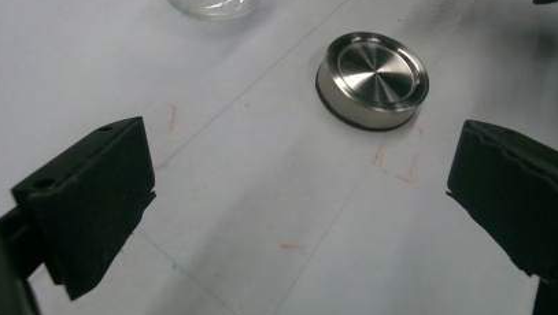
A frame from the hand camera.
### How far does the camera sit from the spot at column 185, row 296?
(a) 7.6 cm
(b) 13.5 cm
b

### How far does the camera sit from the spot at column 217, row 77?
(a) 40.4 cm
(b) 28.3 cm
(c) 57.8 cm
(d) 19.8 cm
d

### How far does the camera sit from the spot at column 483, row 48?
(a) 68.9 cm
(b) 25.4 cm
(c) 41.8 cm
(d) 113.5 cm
b

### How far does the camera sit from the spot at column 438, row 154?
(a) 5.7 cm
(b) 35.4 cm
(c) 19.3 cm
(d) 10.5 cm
c

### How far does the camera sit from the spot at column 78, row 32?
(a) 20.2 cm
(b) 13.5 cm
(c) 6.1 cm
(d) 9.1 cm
a

